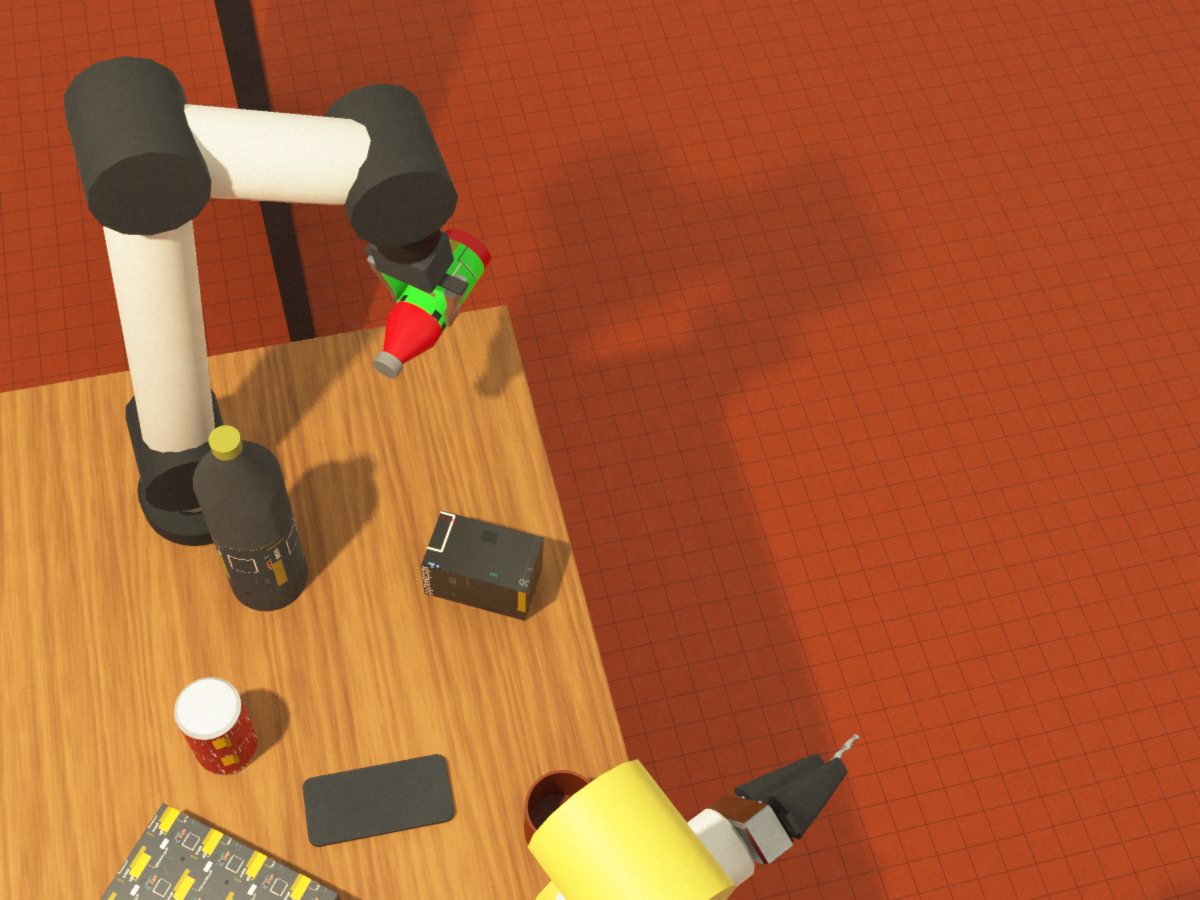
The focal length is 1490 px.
From the camera's point of view, which is nearer: the spot at pixel x=329, y=86 or the box located at x=482, y=565?
a. the box located at x=482, y=565
b. the spot at pixel x=329, y=86
a
Let me check the distance from the spot at pixel x=781, y=803 to the box located at x=482, y=565.
a. 1.15 m
b. 0.56 m
c. 4.83 m
d. 2.36 m
b
Need to know if the spot at pixel x=632, y=414 is further from the camera than the bottle located at x=251, y=521.
a. No
b. Yes
b
what is distance of the can located at x=216, y=725 to the camera
a. 1.49 m
b. 2.58 m
a
Distance of the phone located at x=377, y=800 from the lens?
a. 0.82 m
b. 1.58 m
c. 0.42 m
b
checking depth order, the spot at pixel x=366, y=73 or the spot at pixel x=781, y=803 nearer the camera?
a. the spot at pixel x=366, y=73
b. the spot at pixel x=781, y=803
b
What is the depth value of the spot at pixel x=452, y=202?
a. 0.59 m
b. 1.36 m
c. 0.90 m
b
Range to the spot at pixel x=701, y=604?
a. 2.68 m
b. 1.89 m
a
